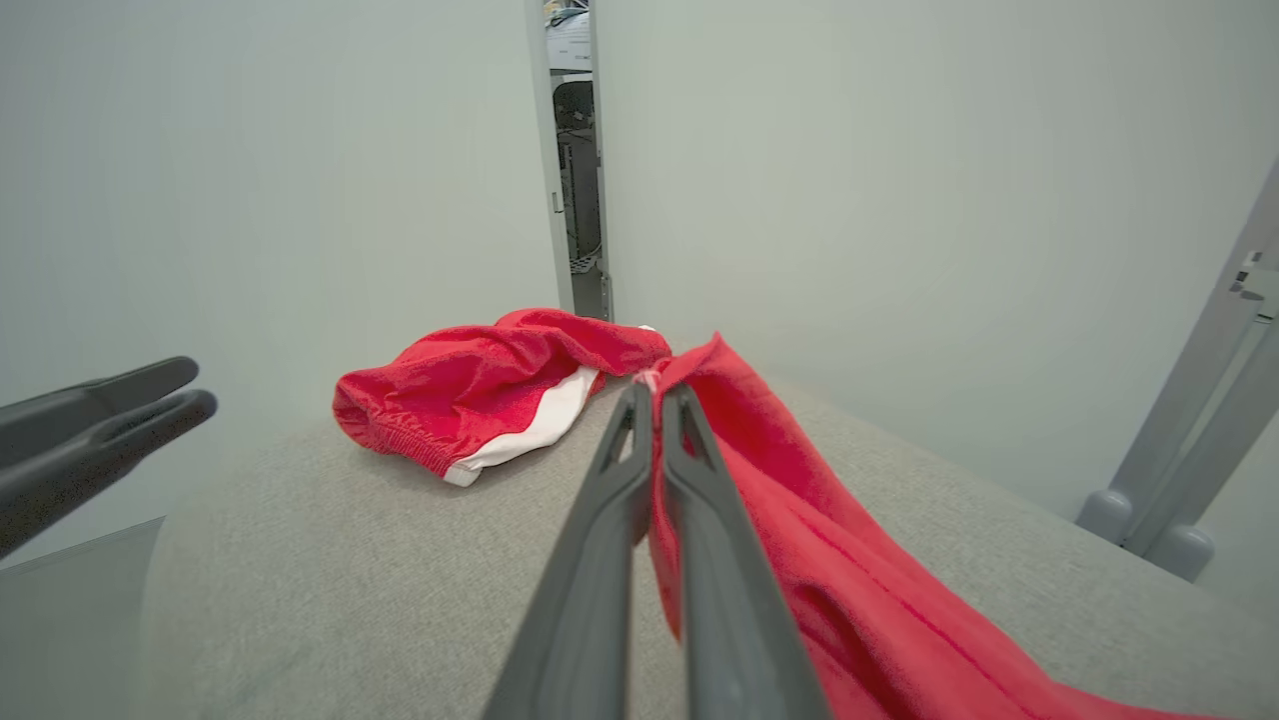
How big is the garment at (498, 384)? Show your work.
Real span: about 21.9 cm
Edges: (368, 448), (621, 326)
Span in the image = sqrt((621 - 368)^2 + (448 - 326)^2) = 281 px
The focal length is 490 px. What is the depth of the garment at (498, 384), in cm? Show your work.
Depth = focal length * real span / span in the image = 490 * 21.9 / 281 = 38.2 cm
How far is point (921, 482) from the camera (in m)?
0.343
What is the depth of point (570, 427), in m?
0.397
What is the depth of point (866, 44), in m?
0.569
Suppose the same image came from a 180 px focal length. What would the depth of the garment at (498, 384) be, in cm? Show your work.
Depth = focal length * real span / span in the image = 180 * 21.9 / 281 = 14.0 cm
